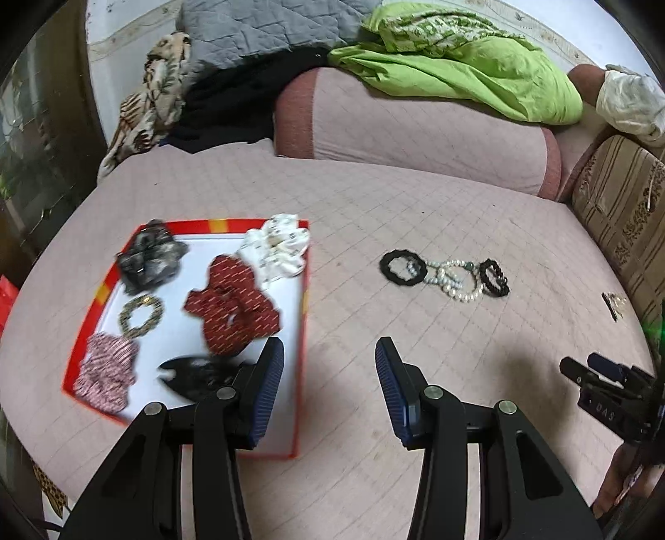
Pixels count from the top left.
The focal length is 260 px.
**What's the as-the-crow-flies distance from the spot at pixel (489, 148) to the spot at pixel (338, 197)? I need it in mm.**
Roughly 417 millimetres.

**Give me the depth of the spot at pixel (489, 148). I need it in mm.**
Roughly 471 millimetres.

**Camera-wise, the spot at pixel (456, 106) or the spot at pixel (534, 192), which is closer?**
The spot at pixel (456, 106).

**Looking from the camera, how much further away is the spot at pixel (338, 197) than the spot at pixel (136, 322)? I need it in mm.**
Roughly 177 millimetres.

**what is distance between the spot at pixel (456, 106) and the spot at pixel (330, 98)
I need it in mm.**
Roughly 294 millimetres.

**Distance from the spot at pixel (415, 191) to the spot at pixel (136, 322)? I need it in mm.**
Roughly 479 millimetres.

